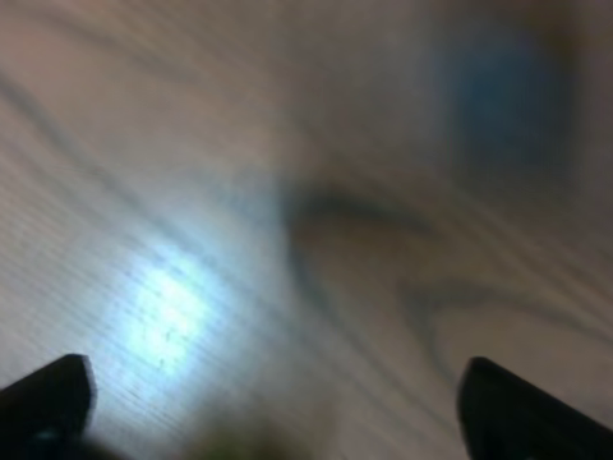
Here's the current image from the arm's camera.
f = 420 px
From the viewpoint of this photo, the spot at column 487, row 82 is 8 in away.
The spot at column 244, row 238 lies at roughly 8 in from the camera.
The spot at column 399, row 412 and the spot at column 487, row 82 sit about 7 in from each other.
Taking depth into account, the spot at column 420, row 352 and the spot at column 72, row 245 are 7 in apart.
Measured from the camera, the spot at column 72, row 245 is 8 in away.
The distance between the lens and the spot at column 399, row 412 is 9 in.
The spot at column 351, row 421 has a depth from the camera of 9 in.
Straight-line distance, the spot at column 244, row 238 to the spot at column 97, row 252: 3 in.
